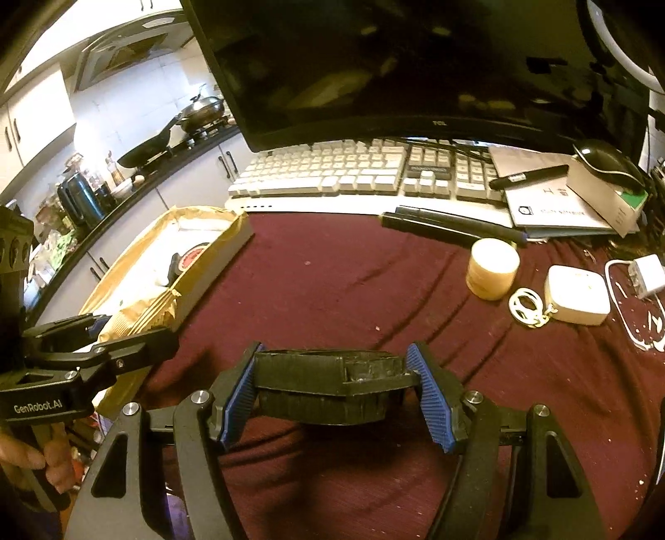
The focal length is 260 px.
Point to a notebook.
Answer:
(553,204)

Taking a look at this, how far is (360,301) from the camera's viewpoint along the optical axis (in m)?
0.200

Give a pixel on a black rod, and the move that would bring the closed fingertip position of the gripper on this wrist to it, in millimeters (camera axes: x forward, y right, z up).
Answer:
(451, 222), offset (95, 111, 93)

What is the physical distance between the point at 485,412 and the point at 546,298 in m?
0.151

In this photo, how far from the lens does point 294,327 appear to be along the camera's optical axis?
0.197 meters

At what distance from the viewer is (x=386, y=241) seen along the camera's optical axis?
24.4 cm

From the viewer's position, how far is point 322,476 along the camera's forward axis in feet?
0.380

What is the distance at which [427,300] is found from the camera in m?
0.186

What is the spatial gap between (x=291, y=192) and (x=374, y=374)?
0.989 feet

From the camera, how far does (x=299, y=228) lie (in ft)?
0.965

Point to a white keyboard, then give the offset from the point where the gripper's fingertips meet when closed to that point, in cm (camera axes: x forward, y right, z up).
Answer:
(353, 170), offset (17.9, 2.4, 17.9)

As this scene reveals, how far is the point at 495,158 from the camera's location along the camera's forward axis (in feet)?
0.777

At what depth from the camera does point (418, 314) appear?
7.05 inches

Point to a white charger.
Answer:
(646, 274)

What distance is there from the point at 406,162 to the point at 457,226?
13.7 centimetres

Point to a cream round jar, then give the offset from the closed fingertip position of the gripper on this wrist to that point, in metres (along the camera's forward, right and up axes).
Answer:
(493, 270), offset (0.024, 0.109, 0.044)

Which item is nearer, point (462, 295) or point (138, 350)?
point (138, 350)

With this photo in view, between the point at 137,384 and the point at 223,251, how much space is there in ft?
0.562

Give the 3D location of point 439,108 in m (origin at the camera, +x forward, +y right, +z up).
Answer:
(0.269, 0.143, 0.235)

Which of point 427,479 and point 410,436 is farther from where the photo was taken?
point 410,436

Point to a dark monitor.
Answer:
(395, 62)

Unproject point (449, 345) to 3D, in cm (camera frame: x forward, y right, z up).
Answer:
(15.6, 7.7, -4.3)

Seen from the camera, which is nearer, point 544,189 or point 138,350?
point 138,350
